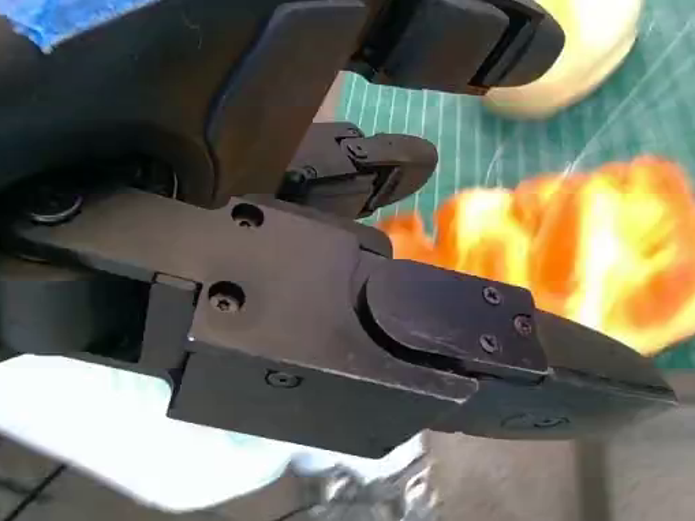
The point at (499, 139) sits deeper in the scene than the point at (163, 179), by 17.4 cm.
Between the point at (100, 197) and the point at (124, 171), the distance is 0.5 cm.
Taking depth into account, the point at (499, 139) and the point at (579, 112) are 3.6 cm apart.
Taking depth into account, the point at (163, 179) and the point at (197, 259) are 1.4 cm apart.
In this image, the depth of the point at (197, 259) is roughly 6.3 cm.
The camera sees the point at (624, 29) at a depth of 21.5 cm.
